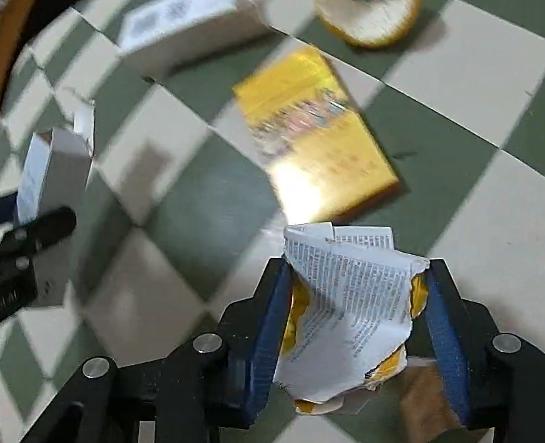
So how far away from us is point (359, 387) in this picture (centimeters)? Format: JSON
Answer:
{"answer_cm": 11.5}
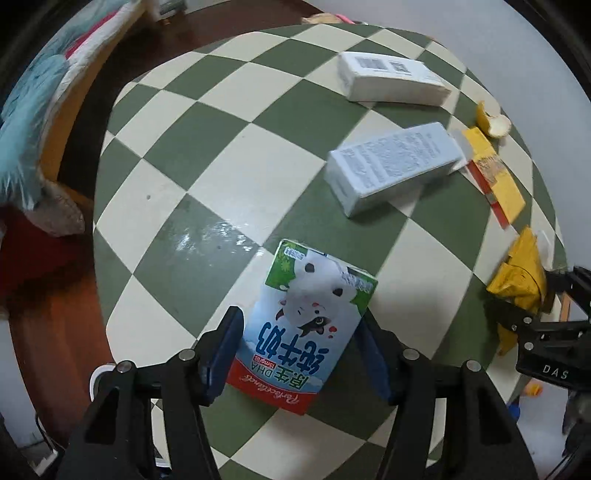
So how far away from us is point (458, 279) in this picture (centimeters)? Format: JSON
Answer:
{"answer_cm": 14.9}
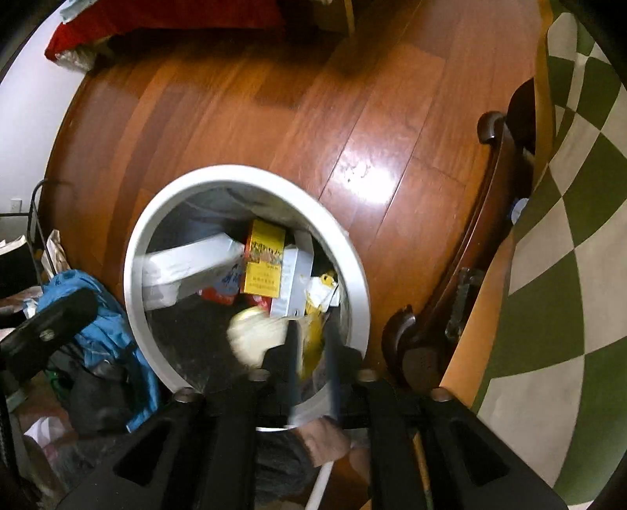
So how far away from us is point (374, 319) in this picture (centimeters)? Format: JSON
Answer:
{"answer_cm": 43.2}
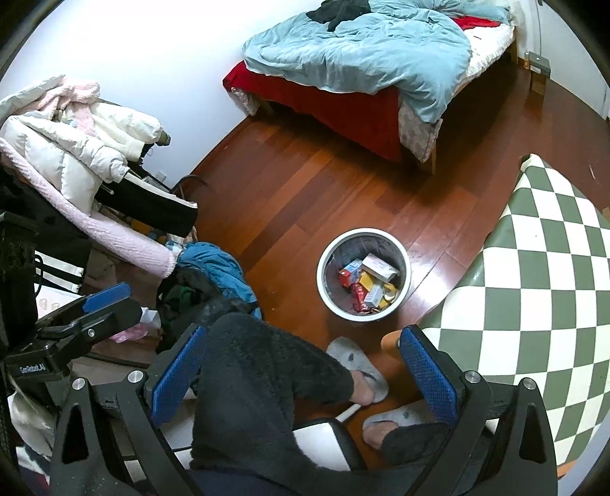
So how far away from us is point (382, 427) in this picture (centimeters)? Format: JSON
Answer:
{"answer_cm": 54.4}
